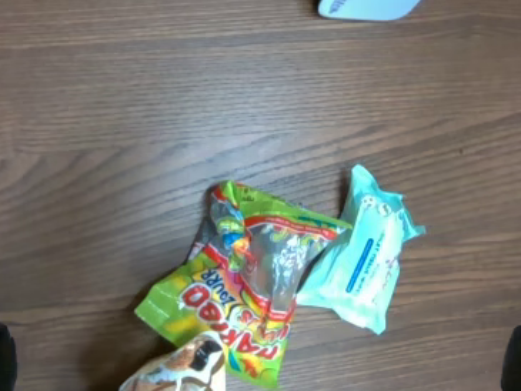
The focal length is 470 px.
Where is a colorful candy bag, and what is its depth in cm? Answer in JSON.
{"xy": [227, 293], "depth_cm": 36.8}
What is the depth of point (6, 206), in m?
0.376
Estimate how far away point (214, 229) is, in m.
0.385
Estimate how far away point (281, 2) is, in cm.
42.8
